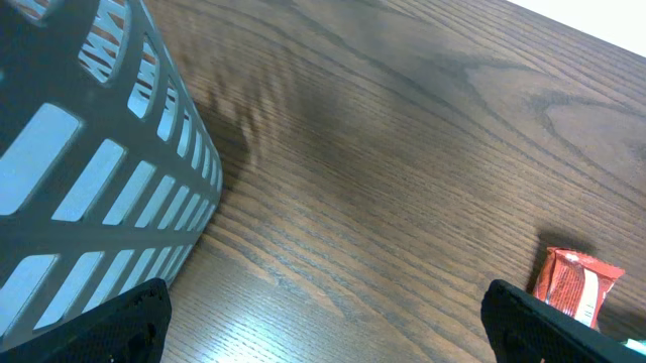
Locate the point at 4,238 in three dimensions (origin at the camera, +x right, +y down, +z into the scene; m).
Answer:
(-0.081, 0.014, 0.083)

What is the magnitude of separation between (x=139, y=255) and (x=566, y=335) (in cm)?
17.2

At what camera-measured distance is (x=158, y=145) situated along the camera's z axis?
0.450 ft

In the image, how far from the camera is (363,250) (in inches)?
10.78

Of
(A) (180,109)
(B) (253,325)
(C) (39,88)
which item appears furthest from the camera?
(B) (253,325)

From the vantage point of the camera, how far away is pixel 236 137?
0.287 m

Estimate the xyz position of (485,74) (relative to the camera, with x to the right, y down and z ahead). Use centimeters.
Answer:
(15.5, -10.5, 31.5)

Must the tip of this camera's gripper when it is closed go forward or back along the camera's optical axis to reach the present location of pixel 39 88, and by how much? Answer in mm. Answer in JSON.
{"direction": "back", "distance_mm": 19}

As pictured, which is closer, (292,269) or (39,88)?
(39,88)

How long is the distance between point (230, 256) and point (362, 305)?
0.375ft

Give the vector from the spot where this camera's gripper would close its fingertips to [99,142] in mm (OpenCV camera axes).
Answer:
(-70, -46, 7)

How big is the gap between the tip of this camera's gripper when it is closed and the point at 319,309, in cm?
18.1

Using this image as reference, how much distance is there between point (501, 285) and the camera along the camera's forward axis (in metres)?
0.088

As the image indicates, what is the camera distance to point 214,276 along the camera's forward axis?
263mm

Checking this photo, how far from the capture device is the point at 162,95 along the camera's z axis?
0.433 feet

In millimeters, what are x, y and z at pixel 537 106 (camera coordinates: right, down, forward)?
(203, -73, 310)

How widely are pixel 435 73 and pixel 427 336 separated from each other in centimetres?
23.5

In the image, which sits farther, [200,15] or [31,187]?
[200,15]

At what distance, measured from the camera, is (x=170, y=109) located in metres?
0.157

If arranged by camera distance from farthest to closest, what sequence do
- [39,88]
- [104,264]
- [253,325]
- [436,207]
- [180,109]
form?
[436,207]
[253,325]
[180,109]
[104,264]
[39,88]

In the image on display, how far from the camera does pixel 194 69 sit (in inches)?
11.71

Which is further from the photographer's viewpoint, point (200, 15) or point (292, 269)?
point (200, 15)

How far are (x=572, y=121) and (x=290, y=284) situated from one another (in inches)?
11.91

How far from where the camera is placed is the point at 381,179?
0.287m

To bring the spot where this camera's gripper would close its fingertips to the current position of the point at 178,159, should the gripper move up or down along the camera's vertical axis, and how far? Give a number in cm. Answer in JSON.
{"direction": "up", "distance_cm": 4.5}
